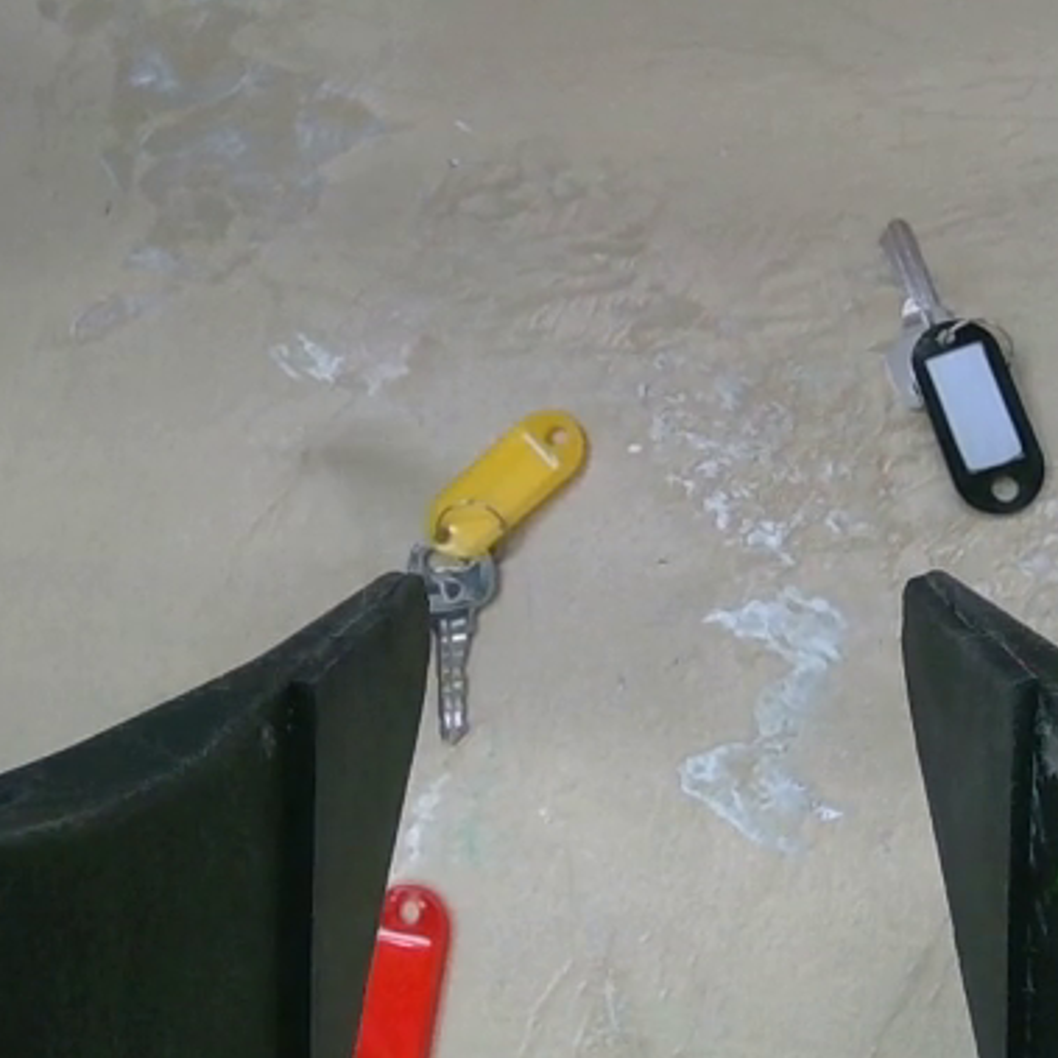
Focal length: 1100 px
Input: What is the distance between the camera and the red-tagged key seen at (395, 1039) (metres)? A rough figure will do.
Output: 0.25
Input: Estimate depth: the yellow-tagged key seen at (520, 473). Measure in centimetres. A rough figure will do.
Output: 29
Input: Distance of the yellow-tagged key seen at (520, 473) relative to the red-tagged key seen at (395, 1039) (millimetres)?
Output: 139
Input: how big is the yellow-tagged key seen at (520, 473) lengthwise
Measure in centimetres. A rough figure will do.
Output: 5
